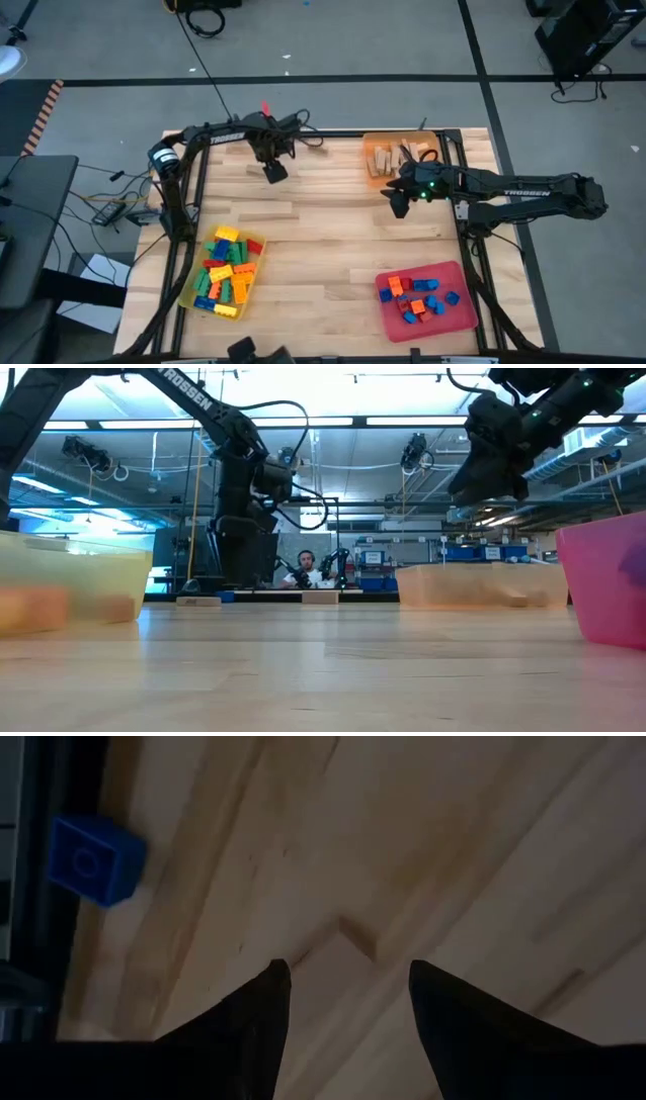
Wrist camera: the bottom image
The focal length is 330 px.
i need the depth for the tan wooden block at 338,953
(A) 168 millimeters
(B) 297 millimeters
(A)
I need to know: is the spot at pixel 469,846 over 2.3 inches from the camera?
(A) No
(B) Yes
(B)
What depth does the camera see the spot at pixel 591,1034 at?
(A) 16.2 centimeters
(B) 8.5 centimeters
(A)
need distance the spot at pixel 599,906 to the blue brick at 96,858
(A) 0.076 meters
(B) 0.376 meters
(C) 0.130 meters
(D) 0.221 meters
(D)
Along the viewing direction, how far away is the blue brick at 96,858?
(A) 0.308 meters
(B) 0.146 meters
(B)
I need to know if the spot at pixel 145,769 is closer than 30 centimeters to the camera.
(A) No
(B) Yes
(B)
